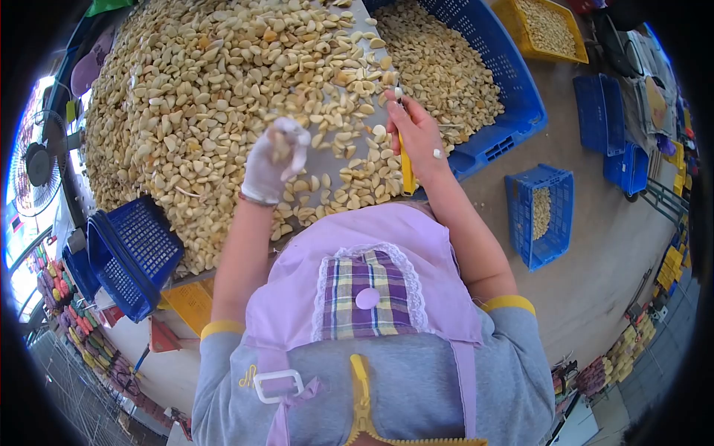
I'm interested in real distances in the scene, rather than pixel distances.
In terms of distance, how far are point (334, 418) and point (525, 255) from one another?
4.621 feet

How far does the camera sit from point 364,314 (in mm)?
165

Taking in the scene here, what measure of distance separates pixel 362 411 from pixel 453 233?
273 millimetres

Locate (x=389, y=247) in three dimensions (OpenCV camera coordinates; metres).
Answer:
(0.036, 0.023, 0.250)

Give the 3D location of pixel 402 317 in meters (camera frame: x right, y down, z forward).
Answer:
(0.035, 0.071, 0.166)

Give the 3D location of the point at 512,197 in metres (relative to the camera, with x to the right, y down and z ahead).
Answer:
(0.923, -0.173, 1.127)

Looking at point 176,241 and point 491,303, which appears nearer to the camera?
point 491,303

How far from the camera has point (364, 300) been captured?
17.0 cm

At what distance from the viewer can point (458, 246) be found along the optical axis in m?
0.33

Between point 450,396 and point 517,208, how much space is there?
1334mm

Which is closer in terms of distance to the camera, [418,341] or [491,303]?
[418,341]

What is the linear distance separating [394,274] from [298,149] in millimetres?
218

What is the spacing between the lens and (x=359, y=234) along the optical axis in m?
0.28

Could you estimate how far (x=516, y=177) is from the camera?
107.3 cm

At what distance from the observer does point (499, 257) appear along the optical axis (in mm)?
305

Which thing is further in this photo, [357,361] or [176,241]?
[176,241]

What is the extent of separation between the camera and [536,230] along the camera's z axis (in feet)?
3.93

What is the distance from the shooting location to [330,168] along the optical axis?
41.6 cm

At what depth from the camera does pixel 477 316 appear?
182 millimetres

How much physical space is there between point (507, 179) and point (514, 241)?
44.2cm

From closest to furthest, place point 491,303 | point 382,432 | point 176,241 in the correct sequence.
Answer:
1. point 382,432
2. point 491,303
3. point 176,241

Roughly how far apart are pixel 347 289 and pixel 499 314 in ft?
0.65

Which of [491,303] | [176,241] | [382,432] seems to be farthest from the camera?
[176,241]
